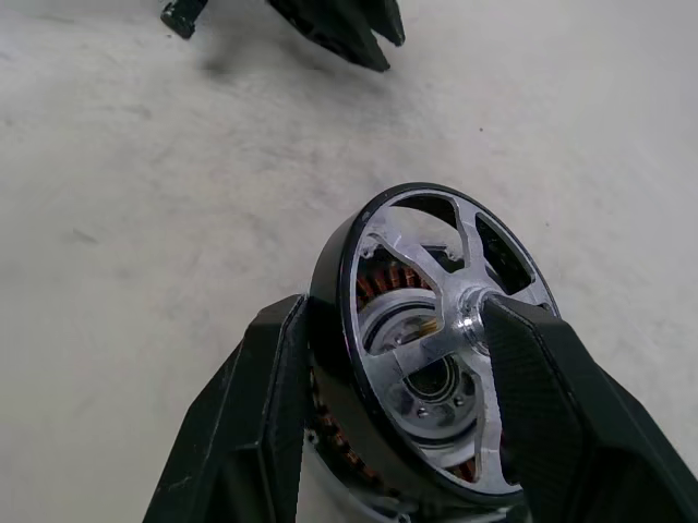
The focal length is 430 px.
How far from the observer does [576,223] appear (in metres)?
0.228

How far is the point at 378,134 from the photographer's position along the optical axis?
20.9cm

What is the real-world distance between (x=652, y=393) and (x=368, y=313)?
163 millimetres

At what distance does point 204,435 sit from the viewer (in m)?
0.062

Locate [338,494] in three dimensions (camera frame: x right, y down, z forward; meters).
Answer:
(-0.002, 0.071, 0.130)

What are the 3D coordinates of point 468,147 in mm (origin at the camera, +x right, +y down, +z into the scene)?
(65, -60, 226)

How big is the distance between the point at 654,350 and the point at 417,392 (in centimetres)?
16.6

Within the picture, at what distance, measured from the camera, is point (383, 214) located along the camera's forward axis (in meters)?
0.115

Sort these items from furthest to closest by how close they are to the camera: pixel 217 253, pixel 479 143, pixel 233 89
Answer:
1. pixel 479 143
2. pixel 233 89
3. pixel 217 253

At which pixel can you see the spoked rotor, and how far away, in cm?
(438, 275), 11.0 cm

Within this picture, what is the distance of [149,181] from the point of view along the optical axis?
0.522 ft

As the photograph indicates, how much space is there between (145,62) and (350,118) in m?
0.093

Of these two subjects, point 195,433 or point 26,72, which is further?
point 26,72

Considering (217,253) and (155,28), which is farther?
(155,28)

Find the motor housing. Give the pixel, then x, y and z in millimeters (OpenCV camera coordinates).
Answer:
(338, 449), at (-2, 49, 111)

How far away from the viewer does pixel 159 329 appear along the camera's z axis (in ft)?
0.451

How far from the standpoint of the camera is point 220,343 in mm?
142

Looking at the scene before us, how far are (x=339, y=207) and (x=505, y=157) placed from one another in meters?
0.108

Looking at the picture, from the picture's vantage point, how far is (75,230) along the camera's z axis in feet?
0.469
